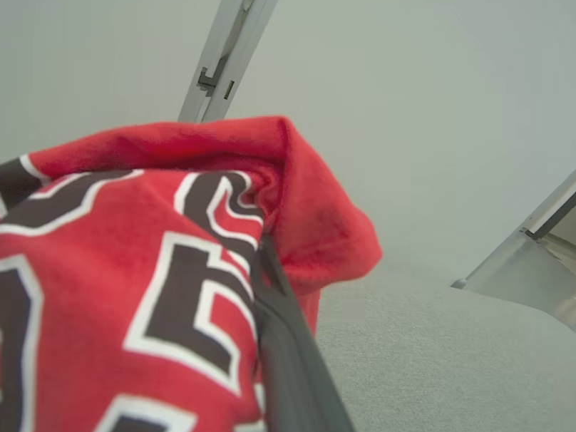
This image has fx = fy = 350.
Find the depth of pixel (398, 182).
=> 87.6 centimeters
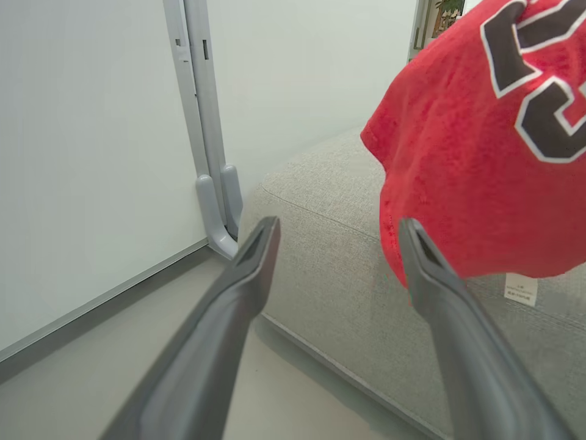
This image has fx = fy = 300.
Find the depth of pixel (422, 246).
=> 8.9 centimeters
